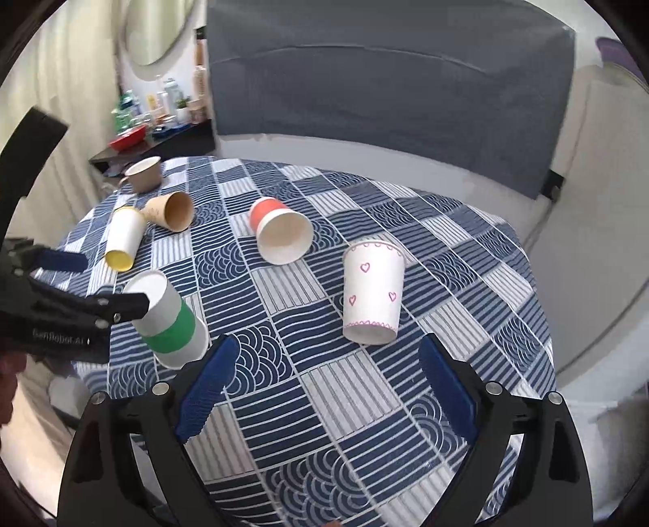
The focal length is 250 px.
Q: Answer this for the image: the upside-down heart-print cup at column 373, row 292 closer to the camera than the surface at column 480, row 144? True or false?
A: True.
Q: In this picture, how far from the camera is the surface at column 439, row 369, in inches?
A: 3.5
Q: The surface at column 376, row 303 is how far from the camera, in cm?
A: 22.1
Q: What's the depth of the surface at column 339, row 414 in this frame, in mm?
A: 199
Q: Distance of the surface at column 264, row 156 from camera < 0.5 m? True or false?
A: False.
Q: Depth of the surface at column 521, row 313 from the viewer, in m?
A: 0.272
